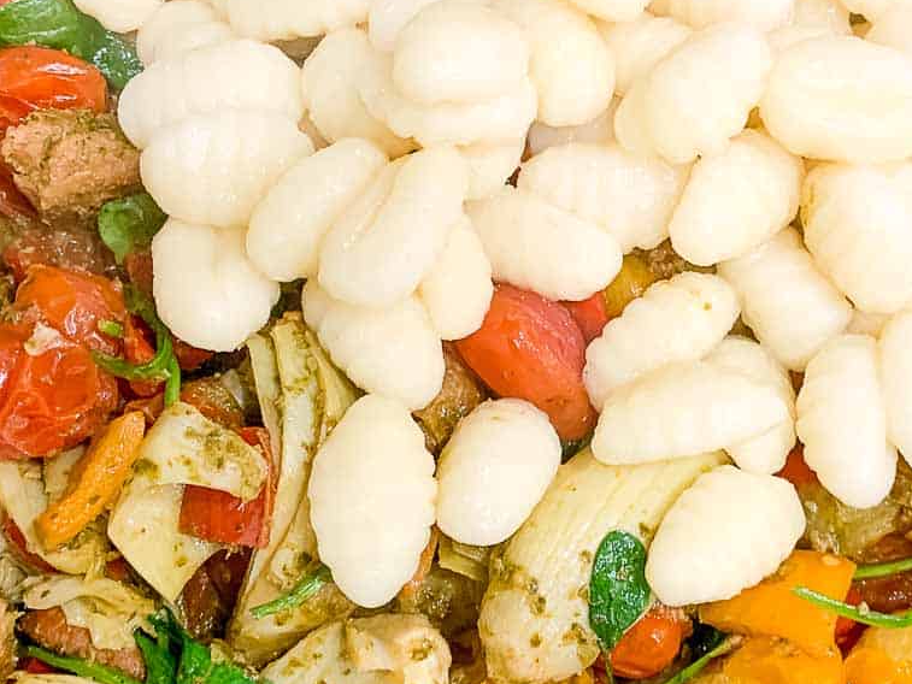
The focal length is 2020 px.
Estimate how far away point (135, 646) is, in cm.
32.0
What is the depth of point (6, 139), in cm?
33.1
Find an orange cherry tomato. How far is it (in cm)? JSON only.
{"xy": [534, 358], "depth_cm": 31.9}
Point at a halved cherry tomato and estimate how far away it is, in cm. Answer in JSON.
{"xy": [30, 394], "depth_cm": 31.3}
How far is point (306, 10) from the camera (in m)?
0.324
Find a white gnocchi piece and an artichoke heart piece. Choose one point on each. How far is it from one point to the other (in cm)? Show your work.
White gnocchi piece: at (370, 496), depth ≈ 30.2 cm
Artichoke heart piece: at (564, 564), depth ≈ 30.9 cm
Difference in the image plane ≈ 3.1 cm
Depth difference = 30.9 - 30.2 = 0.7 cm
Distance = sqrt(difference in the image plane^2 + depth difference^2) = sqrt(3.1^2 + 0.7^2) = 3.2 cm
